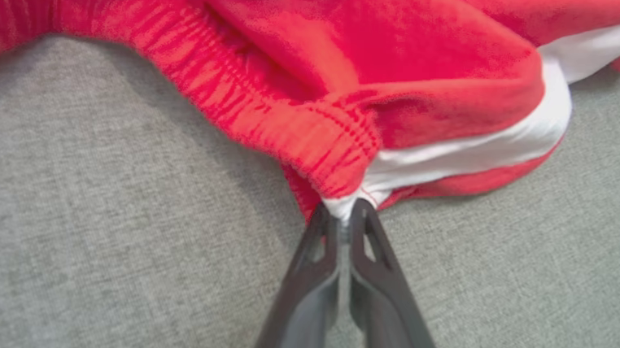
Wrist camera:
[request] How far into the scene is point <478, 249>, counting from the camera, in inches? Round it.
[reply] 5 inches
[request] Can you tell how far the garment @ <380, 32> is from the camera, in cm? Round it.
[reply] 12 centimeters
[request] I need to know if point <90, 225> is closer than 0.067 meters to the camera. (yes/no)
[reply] No
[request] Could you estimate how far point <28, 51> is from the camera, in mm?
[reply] 110 millimeters
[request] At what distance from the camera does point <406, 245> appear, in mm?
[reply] 122 millimeters
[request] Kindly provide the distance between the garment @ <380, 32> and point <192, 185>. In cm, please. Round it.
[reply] 7 centimeters
